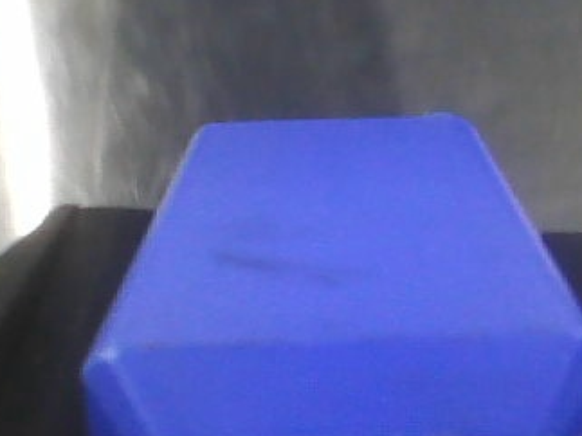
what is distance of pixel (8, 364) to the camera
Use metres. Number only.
0.090

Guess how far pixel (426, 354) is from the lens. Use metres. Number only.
0.073

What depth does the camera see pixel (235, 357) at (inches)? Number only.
2.9

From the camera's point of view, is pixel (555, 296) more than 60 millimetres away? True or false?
True

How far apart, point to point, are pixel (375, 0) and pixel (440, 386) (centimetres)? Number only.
24.7

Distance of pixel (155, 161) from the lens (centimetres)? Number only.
29.0

